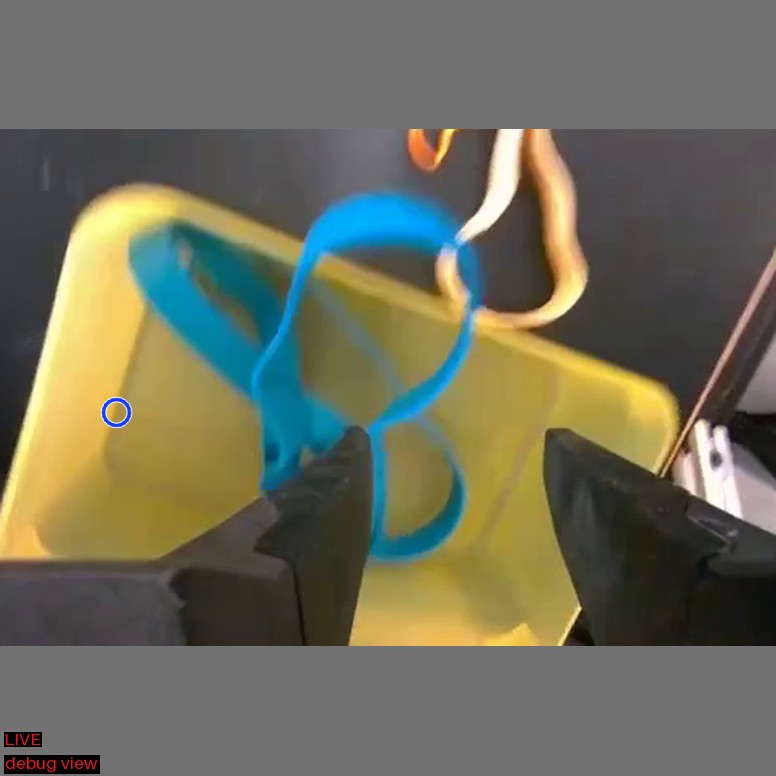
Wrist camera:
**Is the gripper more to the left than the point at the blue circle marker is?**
no

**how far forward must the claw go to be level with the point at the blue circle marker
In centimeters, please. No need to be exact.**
8

